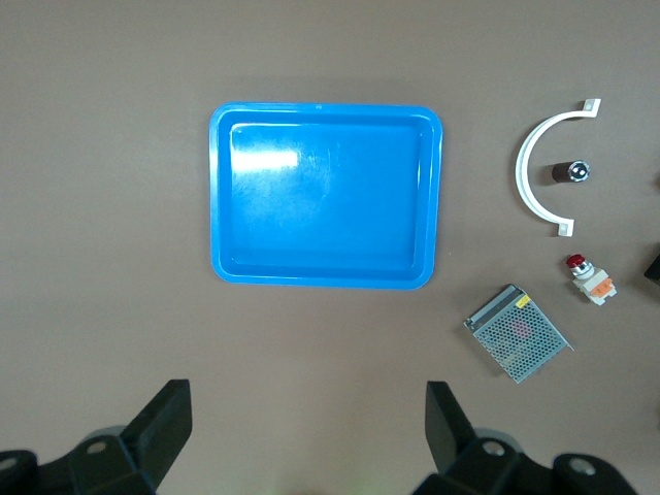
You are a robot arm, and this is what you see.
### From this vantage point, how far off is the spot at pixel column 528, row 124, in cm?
The camera sees the spot at pixel column 528, row 124 at a depth of 58.7cm.

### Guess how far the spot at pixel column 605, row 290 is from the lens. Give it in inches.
From where the picture was taken, the spot at pixel column 605, row 290 is about 23.5in away.

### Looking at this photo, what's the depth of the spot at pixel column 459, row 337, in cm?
The camera is separated from the spot at pixel column 459, row 337 by 64.1cm.

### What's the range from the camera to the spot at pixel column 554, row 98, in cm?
The spot at pixel column 554, row 98 appears at a camera distance of 58.0cm.

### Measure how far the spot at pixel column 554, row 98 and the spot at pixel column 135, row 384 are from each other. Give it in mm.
The distance of the spot at pixel column 554, row 98 from the spot at pixel column 135, row 384 is about 800mm.

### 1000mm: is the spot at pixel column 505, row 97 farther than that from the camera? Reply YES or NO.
NO

